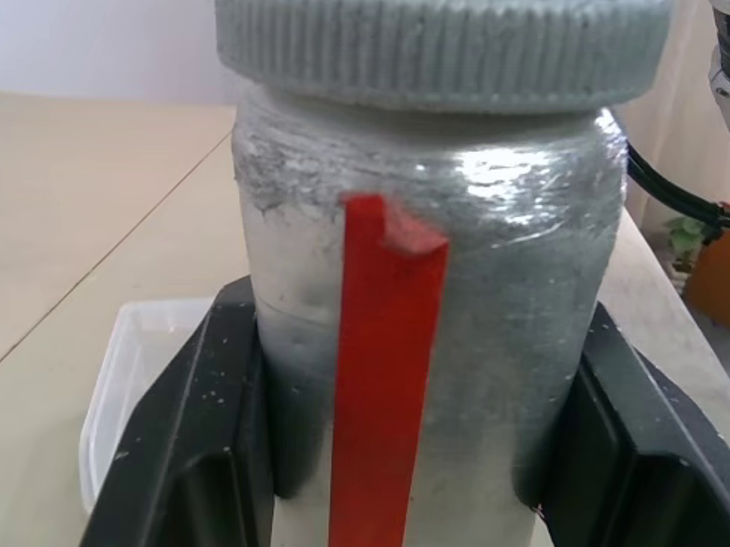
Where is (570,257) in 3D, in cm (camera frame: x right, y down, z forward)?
(2.1, -0.2, 6.1)

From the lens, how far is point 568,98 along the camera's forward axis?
0.055 metres

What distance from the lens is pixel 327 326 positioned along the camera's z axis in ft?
0.204

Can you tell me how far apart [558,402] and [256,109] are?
0.048 meters

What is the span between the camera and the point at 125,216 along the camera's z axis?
46.4 centimetres

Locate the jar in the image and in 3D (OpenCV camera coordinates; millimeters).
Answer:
(431, 342), at (7, 7, 60)

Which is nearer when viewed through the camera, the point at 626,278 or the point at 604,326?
the point at 604,326

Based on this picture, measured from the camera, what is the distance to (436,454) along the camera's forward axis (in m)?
0.067

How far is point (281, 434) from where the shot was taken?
2.91 inches

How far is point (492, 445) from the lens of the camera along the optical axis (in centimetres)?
6.7

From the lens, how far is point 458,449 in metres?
0.067

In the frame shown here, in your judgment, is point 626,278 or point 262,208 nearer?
point 262,208

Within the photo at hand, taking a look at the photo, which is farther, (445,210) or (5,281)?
(5,281)

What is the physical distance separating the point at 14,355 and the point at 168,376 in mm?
304

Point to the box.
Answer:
[141, 388]

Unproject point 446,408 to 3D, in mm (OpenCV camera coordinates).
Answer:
(9, 15, 64)

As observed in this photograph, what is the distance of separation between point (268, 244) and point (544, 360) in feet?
0.107

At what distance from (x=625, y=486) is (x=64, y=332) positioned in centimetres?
33.9

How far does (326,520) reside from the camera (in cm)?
7.5
